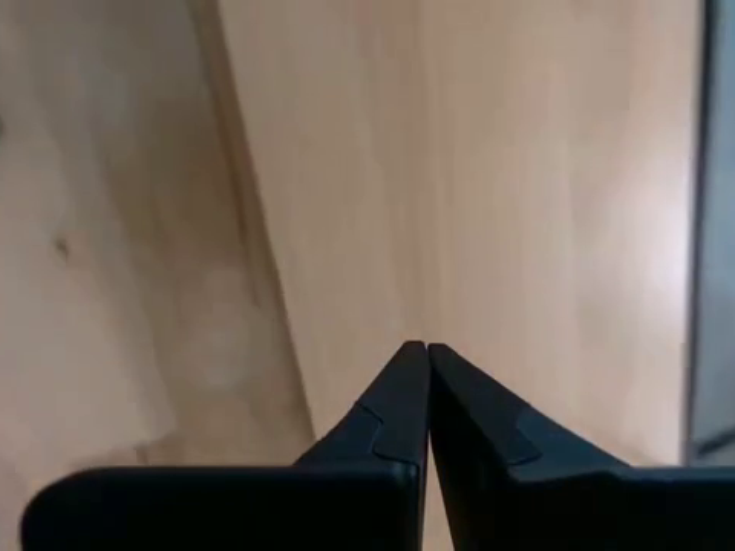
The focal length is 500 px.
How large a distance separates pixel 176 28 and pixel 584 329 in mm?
210

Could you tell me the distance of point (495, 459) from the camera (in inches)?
2.35

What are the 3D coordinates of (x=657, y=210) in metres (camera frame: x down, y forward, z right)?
(-0.030, 0.224, 0.133)

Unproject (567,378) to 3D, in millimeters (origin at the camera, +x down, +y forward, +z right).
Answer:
(48, 230, 94)

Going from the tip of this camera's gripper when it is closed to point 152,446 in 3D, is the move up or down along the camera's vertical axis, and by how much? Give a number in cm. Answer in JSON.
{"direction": "down", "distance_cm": 5.5}

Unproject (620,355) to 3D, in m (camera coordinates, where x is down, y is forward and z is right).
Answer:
(0.039, 0.238, 0.124)

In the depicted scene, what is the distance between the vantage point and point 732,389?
1.68m

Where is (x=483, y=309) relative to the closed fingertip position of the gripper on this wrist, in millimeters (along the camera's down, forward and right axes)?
(-5, 96, 34)

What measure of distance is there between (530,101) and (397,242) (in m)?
0.08

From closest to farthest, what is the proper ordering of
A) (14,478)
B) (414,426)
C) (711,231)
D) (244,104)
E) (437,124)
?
(414,426)
(244,104)
(437,124)
(14,478)
(711,231)

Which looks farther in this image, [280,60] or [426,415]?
[280,60]

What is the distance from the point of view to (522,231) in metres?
0.20

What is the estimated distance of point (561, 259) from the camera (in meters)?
0.21

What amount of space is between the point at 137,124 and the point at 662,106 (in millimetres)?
216

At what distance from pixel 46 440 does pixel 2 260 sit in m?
0.07

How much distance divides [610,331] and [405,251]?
116mm

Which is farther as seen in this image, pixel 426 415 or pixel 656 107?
pixel 656 107

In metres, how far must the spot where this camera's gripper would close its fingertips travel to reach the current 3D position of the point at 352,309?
0.08

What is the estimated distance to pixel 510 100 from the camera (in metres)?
0.19

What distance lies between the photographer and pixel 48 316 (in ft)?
0.63

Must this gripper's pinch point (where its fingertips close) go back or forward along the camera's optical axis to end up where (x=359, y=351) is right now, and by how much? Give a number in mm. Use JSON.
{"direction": "forward", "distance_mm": 81}

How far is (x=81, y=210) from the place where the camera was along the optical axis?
18.7cm

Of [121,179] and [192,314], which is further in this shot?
[192,314]

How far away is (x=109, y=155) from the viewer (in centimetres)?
18.5

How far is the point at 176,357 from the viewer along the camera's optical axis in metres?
0.21

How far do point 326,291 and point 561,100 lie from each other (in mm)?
119

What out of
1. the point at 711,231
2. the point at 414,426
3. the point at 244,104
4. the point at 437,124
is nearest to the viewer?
the point at 414,426
